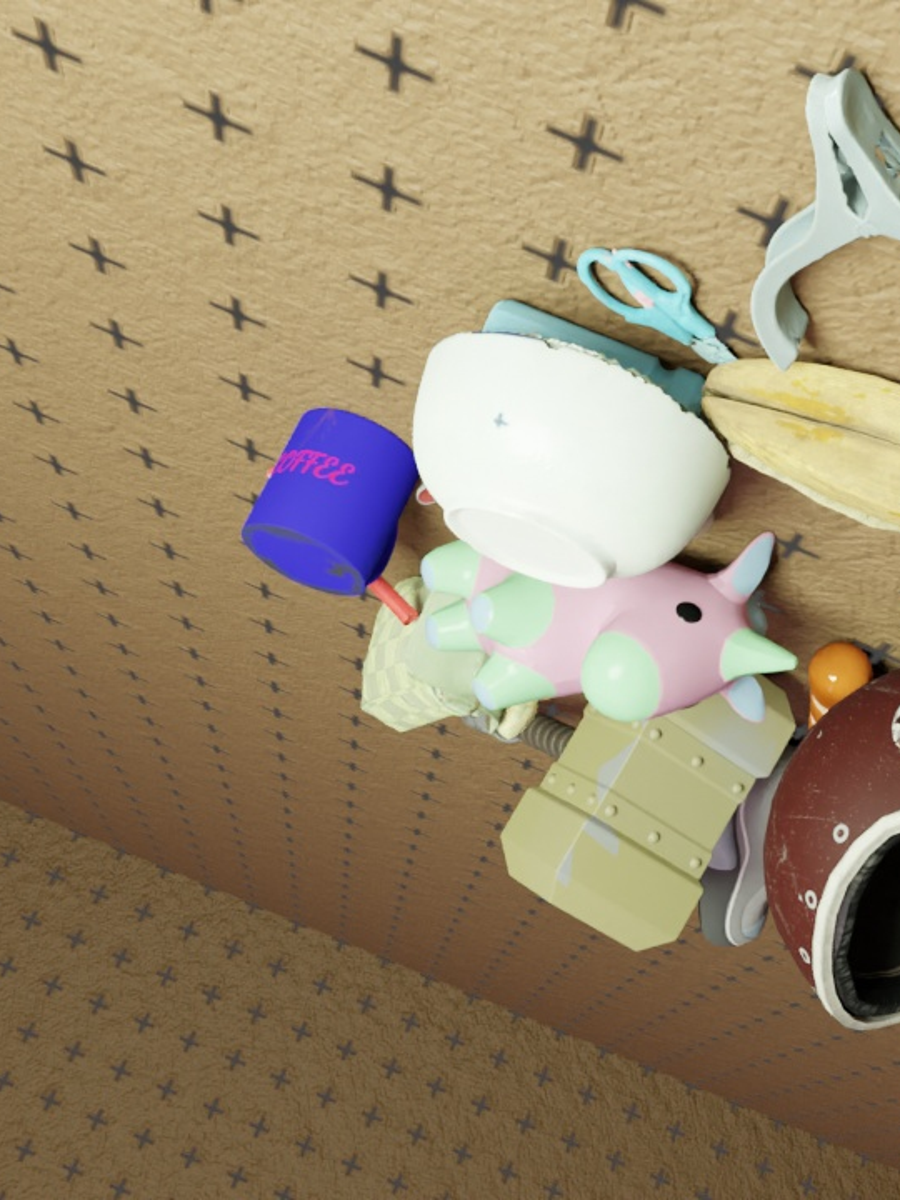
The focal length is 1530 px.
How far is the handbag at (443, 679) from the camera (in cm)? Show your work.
Edge pixels: (361, 707), (537, 707)
Actual size parallel to the image plane ≈ 12.0 cm
Size in pixels = 537 - 361 = 176 px
Distance from the camera = focal length · actual size / size in pixels = 1530 · 12.0 / 176 = 104.3 cm
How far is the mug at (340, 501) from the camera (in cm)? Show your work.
Edge pixels: (377, 422), (296, 582)
Actual size parallel to the image plane ≈ 10.9 cm
Size in pixels = √((377 - 296)² + (582 - 422)²) = 179 px
Distance from the camera = focal length · actual size / size in pixels = 1530 · 10.9 / 179 = 93.2 cm
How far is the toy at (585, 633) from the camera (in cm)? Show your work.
Edge pixels: (428, 645), (763, 636)
Actual size parallel to the image plane ≈ 19.5 cm
Size in pixels = √((763 - 428)² + (645 - 636)²) = 335 px
Distance from the camera = focal length · actual size / size in pixels = 1530 · 19.5 / 335 = 89.1 cm
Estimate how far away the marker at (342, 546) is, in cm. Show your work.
Edge pixels: (403, 445), (403, 623)
Actual size parallel to the image plane ≈ 11.5 cm
Size in pixels = 623 - 445 = 178 px
Distance from the camera = focal length · actual size / size in pixels = 1530 · 11.5 / 178 = 98.8 cm
